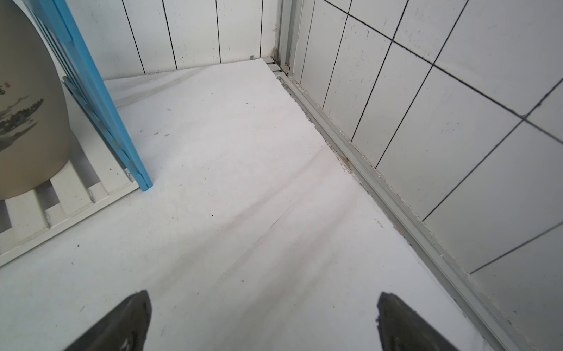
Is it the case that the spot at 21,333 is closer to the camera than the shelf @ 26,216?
yes

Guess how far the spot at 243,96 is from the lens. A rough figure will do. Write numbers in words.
three hundred twenty-nine millimetres

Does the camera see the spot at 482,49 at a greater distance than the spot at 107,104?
yes

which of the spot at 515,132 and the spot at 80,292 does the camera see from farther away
the spot at 515,132

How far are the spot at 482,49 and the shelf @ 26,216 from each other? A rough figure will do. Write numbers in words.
three hundred seventy-eight millimetres

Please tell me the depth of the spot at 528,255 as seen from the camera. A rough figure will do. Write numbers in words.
two hundred four millimetres

